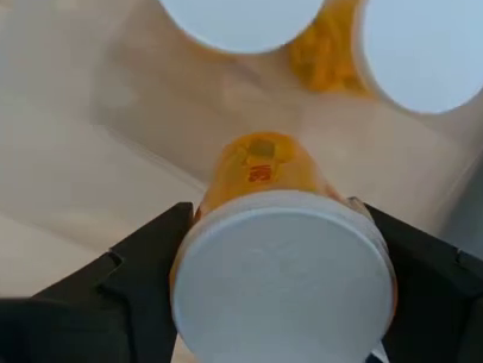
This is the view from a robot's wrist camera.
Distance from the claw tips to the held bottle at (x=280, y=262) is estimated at 1.5 inches.
